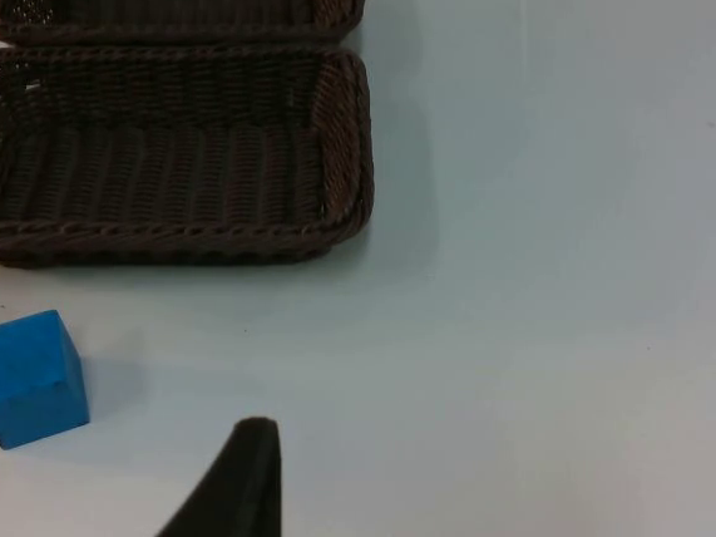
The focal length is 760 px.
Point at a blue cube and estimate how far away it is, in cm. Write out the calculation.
Location: (26, 375)
Edges: (8, 323), (42, 438)
Apparent size = √((42 − 8)² + (438 − 323)²) = 120 px
True size ≈ 6.8 cm
Distance from the camera = focal length × true size / apparent size = 760 × 6.8 / 120 = 43.1 cm
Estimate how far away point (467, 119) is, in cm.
60.2
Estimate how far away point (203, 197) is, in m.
0.540
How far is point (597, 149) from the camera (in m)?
0.573
